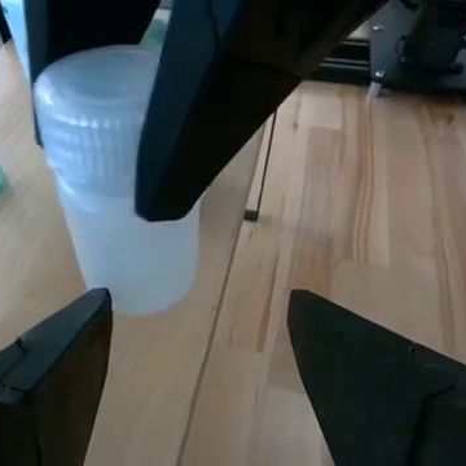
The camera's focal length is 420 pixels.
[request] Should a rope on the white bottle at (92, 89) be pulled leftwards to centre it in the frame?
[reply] no
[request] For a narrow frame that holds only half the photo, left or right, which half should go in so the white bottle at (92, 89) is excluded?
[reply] right
